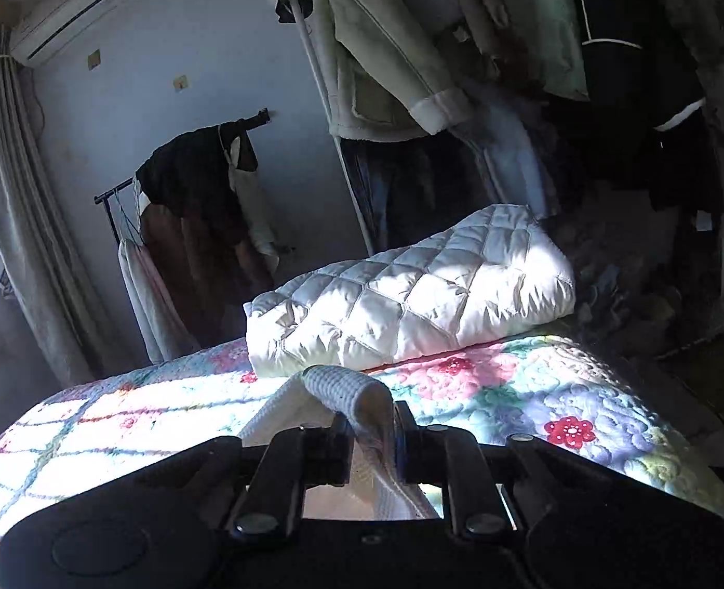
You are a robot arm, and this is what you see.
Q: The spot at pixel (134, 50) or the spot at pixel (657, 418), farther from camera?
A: The spot at pixel (134, 50).
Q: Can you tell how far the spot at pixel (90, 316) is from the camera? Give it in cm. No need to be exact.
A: Approximately 130 cm.
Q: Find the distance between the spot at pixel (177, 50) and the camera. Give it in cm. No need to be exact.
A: Approximately 116 cm.
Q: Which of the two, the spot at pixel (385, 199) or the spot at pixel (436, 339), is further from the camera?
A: The spot at pixel (385, 199).
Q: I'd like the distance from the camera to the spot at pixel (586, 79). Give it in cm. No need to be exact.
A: Approximately 81 cm.
